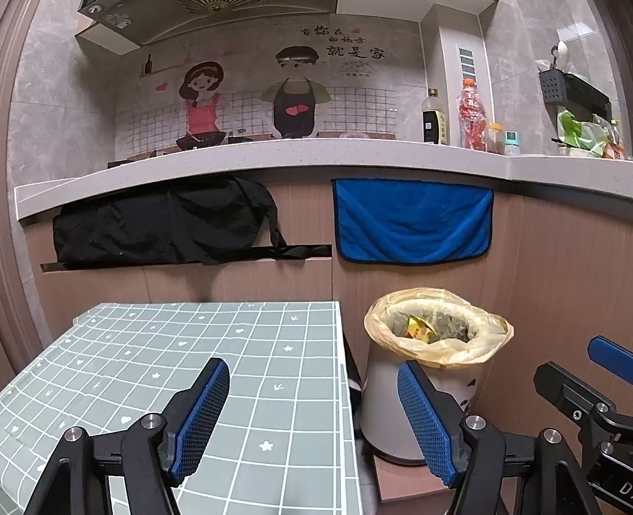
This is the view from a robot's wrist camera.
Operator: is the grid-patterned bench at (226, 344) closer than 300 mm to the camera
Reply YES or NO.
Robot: NO
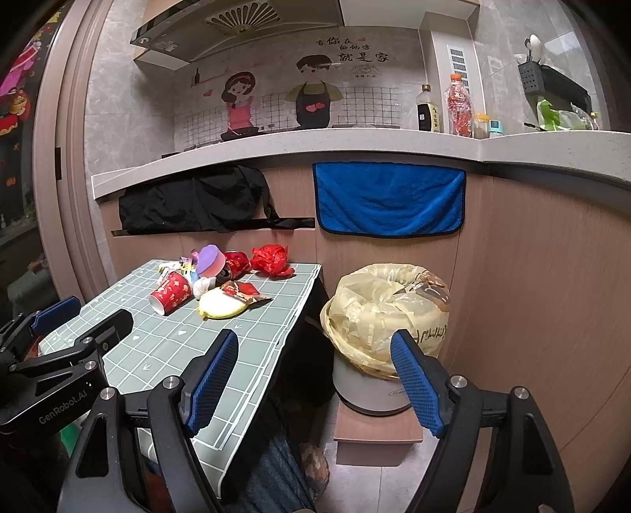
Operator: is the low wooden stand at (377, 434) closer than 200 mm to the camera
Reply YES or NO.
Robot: NO
